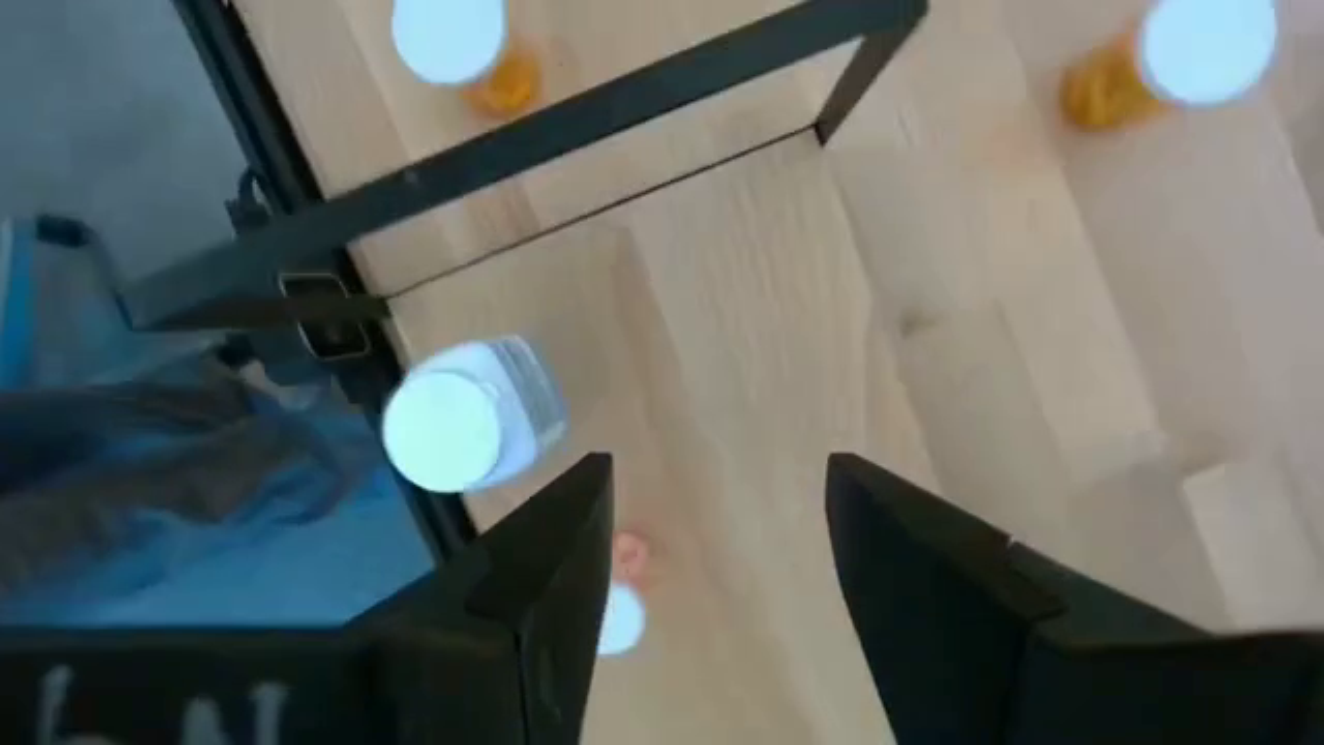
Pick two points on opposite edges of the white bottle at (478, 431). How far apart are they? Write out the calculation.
True size ≈ 4.9 cm
Edge pixels: (439, 352), (503, 481)
Size in the image = sqrt((503 - 439)^2 + (481 - 352)^2) = 144 px
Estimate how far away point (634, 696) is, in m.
0.304
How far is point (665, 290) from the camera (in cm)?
28.2
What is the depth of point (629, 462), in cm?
29.2
